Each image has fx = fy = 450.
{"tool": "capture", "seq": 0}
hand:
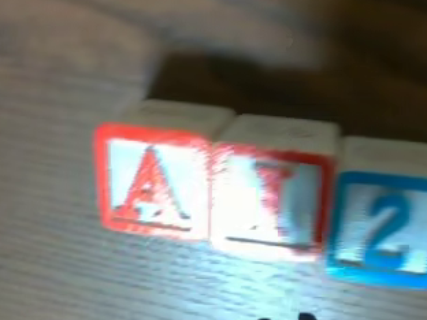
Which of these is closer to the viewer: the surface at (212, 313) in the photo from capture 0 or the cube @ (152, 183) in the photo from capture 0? the cube @ (152, 183) in the photo from capture 0
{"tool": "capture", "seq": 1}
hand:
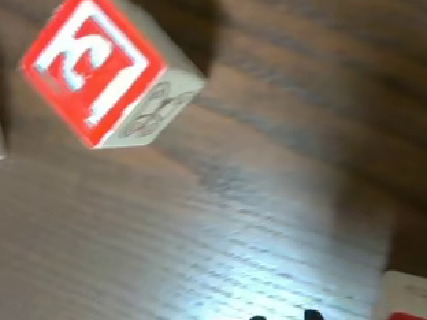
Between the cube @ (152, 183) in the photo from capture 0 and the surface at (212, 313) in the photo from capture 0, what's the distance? 2.7 in
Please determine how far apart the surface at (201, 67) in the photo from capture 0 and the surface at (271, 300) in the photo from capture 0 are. 3.2 in
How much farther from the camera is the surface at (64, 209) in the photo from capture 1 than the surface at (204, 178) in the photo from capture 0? 1.8 in
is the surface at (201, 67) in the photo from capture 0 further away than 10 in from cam no
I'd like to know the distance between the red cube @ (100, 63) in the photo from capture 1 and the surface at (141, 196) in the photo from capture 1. 1.9 in
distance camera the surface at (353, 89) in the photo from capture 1 4.8 in
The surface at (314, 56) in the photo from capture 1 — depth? 4.9 in
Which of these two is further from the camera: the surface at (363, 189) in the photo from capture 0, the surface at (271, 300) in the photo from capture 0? the surface at (271, 300) in the photo from capture 0
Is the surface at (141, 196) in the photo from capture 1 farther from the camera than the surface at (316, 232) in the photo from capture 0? yes
